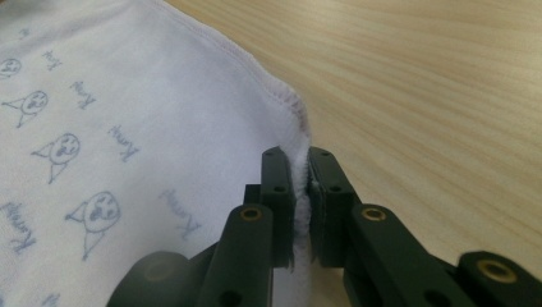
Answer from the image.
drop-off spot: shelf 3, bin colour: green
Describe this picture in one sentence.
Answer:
A black robotic gripper is closed around the edge of a white cloth with small blue drawings and lettering, lying on a light wood-grain surface.
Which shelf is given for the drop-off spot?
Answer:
Shelf 3
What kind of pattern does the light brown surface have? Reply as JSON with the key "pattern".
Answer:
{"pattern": "wood grain"}
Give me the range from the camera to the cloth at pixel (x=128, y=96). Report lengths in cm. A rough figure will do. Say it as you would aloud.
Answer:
seventeen centimetres
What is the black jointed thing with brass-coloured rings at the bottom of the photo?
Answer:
It is a gripper with two fingers.
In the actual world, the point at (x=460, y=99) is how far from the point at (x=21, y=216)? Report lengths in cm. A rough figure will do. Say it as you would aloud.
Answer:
twenty-one centimetres
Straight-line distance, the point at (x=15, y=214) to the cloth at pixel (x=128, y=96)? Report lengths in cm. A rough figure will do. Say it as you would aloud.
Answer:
eight centimetres
